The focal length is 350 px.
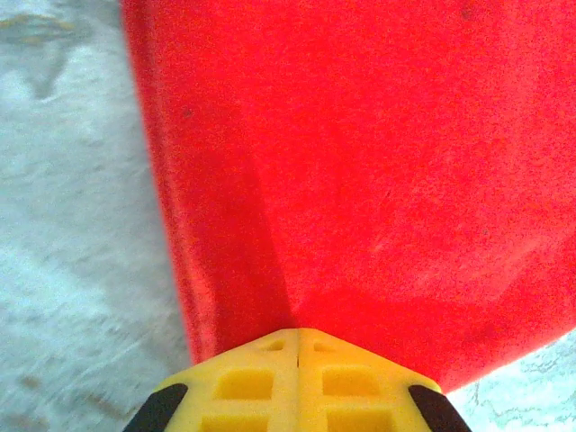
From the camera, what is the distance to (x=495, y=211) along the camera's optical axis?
0.116 metres

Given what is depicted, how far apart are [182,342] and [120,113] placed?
0.057 metres

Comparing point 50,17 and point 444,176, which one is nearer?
point 50,17

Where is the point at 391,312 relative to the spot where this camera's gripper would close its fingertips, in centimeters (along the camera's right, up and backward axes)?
(2.9, 0.6, -1.4)

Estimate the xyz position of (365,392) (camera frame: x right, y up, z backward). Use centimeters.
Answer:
(1.5, -3.6, -7.1)

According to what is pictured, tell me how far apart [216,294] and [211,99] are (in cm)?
4.8

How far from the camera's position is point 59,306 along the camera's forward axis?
0.078 metres

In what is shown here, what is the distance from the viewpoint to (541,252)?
12.7 cm

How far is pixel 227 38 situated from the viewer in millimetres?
81

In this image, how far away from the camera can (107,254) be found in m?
0.080

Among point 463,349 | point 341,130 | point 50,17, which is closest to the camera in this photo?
point 50,17

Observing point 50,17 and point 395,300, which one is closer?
point 50,17

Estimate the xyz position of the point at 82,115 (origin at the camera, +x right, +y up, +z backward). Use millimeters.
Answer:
(-45, 22, -75)

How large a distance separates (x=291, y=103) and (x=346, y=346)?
0.197 ft

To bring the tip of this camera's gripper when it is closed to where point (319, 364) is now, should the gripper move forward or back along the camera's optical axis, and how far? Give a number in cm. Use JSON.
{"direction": "back", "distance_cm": 2.2}

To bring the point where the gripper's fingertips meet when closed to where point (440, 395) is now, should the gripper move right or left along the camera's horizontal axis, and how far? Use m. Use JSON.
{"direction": "right", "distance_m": 0.024}

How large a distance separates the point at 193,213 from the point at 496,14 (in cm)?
10.8

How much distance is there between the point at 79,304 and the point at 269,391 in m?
0.047

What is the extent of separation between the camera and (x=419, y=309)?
4.34 inches

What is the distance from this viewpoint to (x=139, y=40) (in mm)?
76

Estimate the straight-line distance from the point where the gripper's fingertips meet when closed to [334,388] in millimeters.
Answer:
22

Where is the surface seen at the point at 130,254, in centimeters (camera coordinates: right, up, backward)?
(-3.8, -0.9, -8.3)

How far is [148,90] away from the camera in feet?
0.257

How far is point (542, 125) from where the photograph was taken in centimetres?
12.1

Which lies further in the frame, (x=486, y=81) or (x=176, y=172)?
(x=486, y=81)

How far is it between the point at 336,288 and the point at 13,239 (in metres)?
0.077

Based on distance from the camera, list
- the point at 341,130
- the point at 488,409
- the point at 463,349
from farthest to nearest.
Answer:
the point at 488,409 > the point at 463,349 > the point at 341,130
